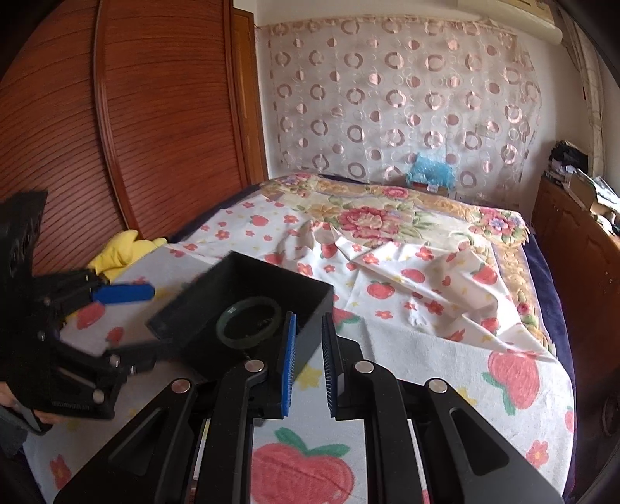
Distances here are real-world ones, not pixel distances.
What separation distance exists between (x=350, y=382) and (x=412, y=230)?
0.94m

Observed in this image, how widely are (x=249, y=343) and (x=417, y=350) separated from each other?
0.16 meters

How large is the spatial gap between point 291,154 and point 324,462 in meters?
2.28

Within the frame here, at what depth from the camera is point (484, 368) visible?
0.17 metres

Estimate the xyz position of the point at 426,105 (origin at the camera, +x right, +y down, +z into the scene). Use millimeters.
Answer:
(878, -1165, 1348)

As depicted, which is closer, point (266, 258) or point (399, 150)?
point (266, 258)

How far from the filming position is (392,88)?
1375mm

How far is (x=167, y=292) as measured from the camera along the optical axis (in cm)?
29.4

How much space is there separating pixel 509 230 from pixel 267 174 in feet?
7.04

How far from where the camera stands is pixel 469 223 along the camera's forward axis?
36.30 inches

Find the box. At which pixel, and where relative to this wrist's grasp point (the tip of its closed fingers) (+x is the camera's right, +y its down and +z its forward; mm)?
(310, 299), offset (0, -2, 88)

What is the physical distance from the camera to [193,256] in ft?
1.19

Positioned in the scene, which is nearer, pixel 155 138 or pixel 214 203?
pixel 155 138

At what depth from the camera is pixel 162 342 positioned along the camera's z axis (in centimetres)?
12.6

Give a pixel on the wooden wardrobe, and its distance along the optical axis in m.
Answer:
(163, 116), 0.699 m

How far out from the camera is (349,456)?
0.438 ft

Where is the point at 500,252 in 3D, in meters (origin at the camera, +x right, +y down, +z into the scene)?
(0.781, -0.034, 0.742)

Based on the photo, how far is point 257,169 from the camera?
82.40 inches

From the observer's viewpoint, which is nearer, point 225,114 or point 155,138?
point 155,138
